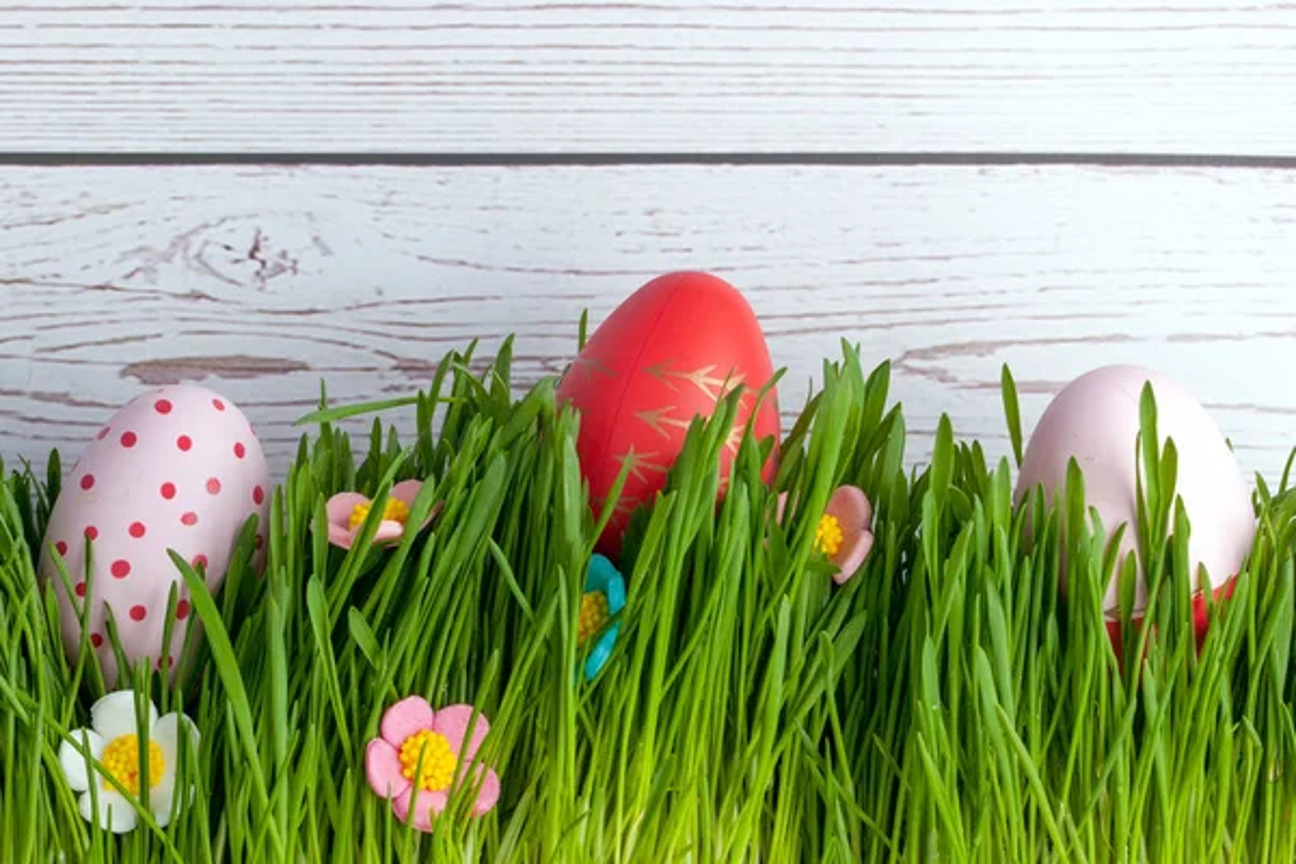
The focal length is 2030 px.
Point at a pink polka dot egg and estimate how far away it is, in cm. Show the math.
Position in the image: (150, 517)
Edges: (74, 662), (217, 394)
Span in pixels = √((217 − 74)² + (662 − 394)²) = 304 px
Real span ≈ 5.8 cm
Distance from the camera = focal length × real span / span in pixels = 2030 × 5.8 / 304 = 38.7 cm
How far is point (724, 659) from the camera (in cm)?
38.3
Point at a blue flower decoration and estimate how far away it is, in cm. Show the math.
Position in the image: (614, 605)
Edges: (592, 679), (605, 558)
Span in pixels = √((605 − 592)² + (679 − 558)²) = 122 px
Real span ≈ 2.3 cm
Distance from the camera = focal length × real span / span in pixels = 2030 × 2.3 / 122 = 38.3 cm
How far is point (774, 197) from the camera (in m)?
0.488
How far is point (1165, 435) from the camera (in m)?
0.399
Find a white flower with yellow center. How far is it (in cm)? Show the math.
Position in the image: (124, 761)
Edges: (96, 821), (152, 705)
Span in pixels = √((152 − 96)² + (821 − 705)²) = 129 px
Real span ≈ 2.4 cm
Distance from the camera = focal length × real span / span in pixels = 2030 × 2.4 / 129 = 37.8 cm
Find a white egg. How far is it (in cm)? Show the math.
Position in the image: (1115, 467)
Edges: (1055, 398), (1249, 545)
Span in pixels = √((1249 − 1055)² + (545 − 398)²) = 243 px
Real span ≈ 4.8 cm
Distance from the camera = focal length × real span / span in pixels = 2030 × 4.8 / 243 = 40.1 cm
